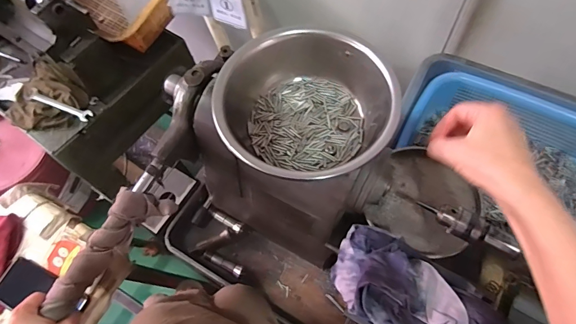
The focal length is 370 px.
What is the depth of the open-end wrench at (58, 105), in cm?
75.6
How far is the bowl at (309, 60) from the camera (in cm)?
39.5
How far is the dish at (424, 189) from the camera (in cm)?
48.8
